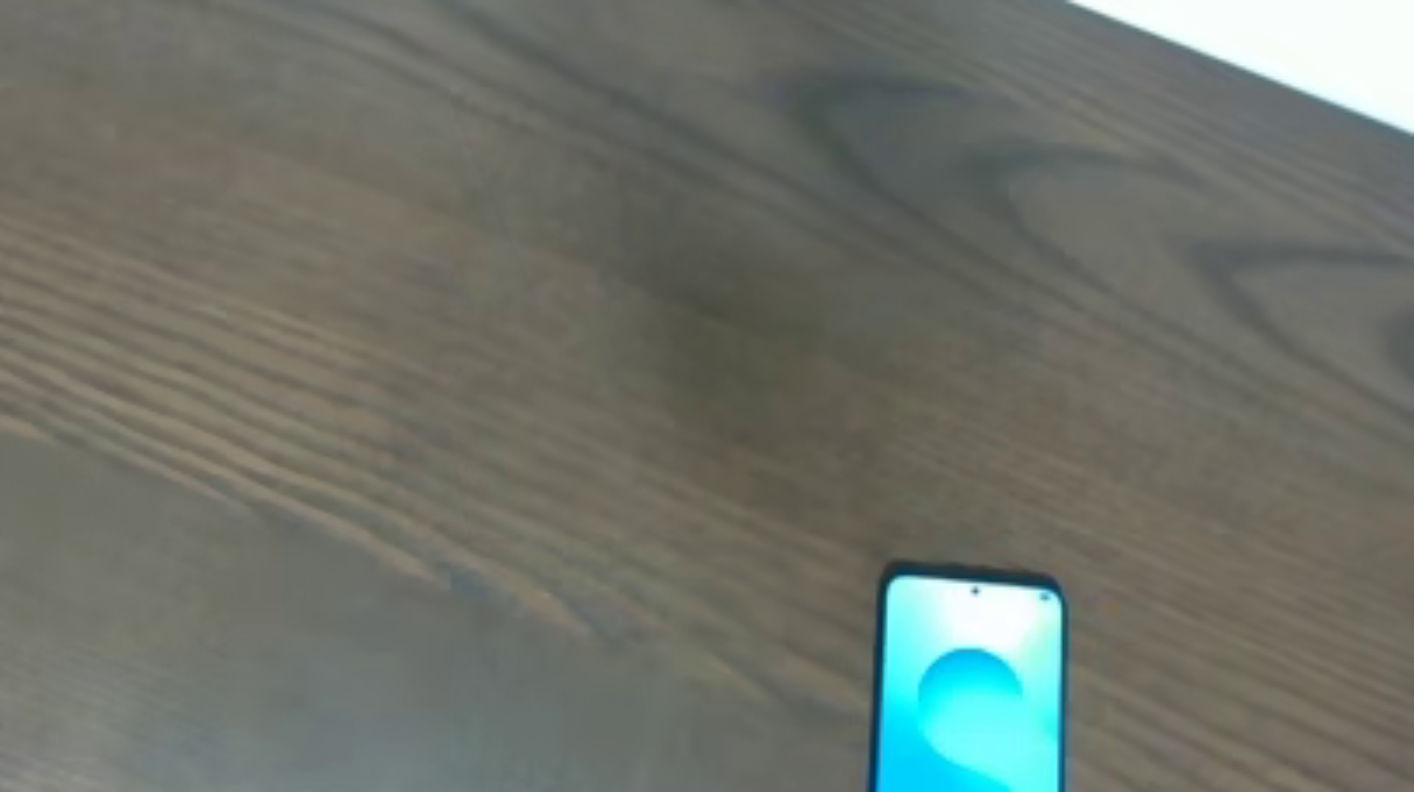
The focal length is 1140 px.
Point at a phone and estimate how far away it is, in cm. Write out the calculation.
Location: (972, 626)
Edges: (869, 778), (1061, 788)
Size in pixels = √((1061 - 869)² + (788 - 778)²) = 192 px
Actual size ≈ 7.4 cm
Distance from the camera = focal length × actual size / size in pixels = 1140 × 7.4 / 192 = 43.9 cm
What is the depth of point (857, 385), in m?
0.47
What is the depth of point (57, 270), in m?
0.45
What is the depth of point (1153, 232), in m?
0.50
